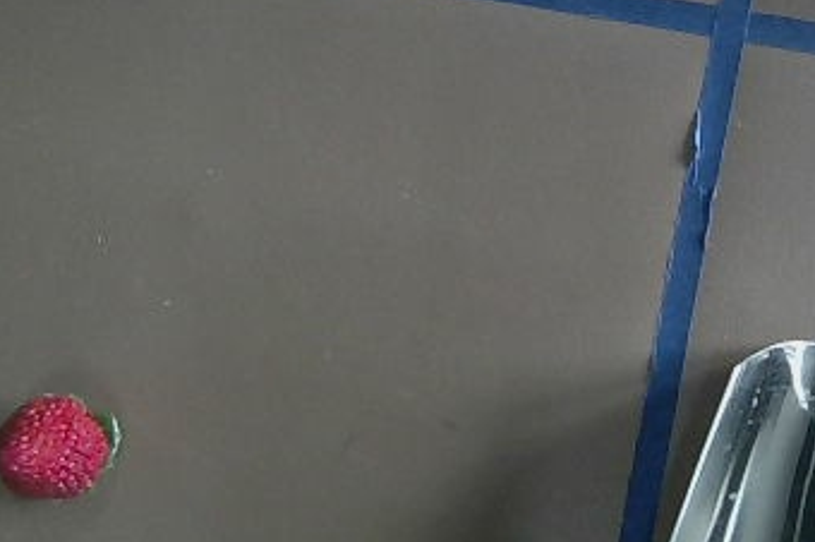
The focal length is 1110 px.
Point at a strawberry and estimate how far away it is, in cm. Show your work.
Pixel: (56, 447)
Endpoints: (56, 396), (56, 497)
Apparent span = 497 - 396 = 101 px
True span ≈ 3.0 cm
Distance from the camera = focal length · true span / apparent span = 1110 · 3.0 / 101 = 33.0 cm
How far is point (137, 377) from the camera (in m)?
0.350
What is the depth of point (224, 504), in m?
0.346
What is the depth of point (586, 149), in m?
0.346
